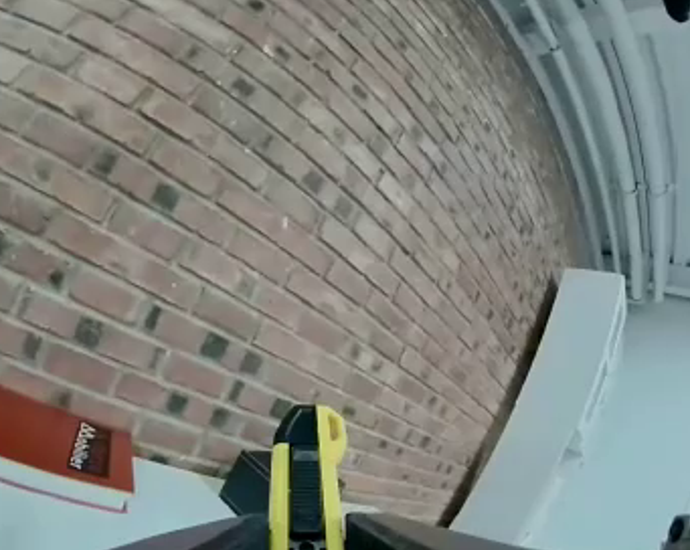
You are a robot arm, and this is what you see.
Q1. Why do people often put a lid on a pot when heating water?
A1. A lid traps heat and steam, so the water boils faster and uses less energy.

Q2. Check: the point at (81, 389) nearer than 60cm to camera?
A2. Yes

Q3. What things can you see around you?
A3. A brick wall, a book, white surfaces, overhead pipes, and a black-and-yellow gripper

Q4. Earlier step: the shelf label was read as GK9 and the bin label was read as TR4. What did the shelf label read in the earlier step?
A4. The shelf label read GK9.

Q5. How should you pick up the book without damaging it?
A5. Grip it gently by the closed spine, keeping the pages shut

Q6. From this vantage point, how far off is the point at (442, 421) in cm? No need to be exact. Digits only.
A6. 87

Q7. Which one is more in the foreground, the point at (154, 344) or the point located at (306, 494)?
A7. point located at (306, 494)

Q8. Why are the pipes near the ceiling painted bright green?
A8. They aren't green; they're whitish-grey.

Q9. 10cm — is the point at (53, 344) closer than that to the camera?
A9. No

